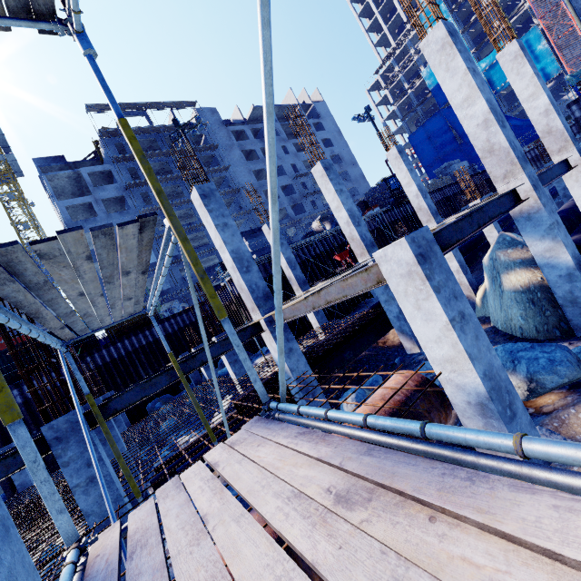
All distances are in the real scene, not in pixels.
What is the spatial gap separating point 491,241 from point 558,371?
13786mm

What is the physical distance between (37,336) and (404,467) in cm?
423

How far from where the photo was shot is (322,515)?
112 centimetres

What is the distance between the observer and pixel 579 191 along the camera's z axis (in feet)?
31.2

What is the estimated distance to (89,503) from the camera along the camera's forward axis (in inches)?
212

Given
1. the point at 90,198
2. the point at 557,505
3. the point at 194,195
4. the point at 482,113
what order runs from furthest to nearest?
the point at 90,198
the point at 194,195
the point at 482,113
the point at 557,505

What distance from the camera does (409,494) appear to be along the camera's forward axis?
100 cm

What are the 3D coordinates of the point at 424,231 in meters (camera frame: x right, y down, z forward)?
(1.87, -0.82, 4.07)

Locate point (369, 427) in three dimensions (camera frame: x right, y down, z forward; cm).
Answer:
(41, 70, 149)

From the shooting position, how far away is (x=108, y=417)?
20.0ft

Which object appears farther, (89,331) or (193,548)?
(89,331)

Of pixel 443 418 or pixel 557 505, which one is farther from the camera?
pixel 443 418

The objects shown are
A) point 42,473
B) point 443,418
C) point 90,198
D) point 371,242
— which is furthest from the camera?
point 90,198

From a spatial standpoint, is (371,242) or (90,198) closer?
(371,242)

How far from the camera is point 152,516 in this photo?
179 cm

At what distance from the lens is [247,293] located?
8172 millimetres

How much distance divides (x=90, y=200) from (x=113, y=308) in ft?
137

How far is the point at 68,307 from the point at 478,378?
5320 millimetres

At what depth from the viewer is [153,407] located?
20422 mm

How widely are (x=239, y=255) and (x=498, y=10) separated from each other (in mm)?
11783

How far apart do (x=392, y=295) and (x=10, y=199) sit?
2330 inches

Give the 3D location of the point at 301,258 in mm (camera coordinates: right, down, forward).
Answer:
(826, -2347, 21156)

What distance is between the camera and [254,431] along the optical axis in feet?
7.49
